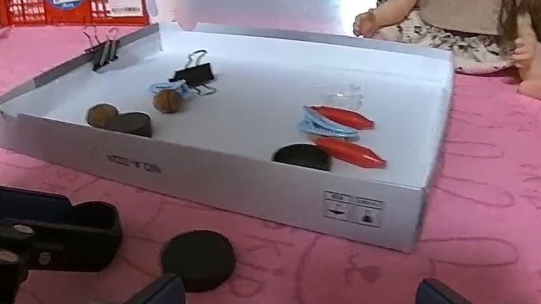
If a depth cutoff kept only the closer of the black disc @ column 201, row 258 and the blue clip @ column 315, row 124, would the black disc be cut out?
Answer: no
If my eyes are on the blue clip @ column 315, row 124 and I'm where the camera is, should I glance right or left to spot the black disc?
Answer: left
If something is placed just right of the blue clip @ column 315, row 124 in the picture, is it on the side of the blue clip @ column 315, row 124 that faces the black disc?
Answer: no
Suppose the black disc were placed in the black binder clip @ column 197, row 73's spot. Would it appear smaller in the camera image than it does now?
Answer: yes
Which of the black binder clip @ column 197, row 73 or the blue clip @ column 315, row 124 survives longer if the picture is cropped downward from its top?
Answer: the blue clip
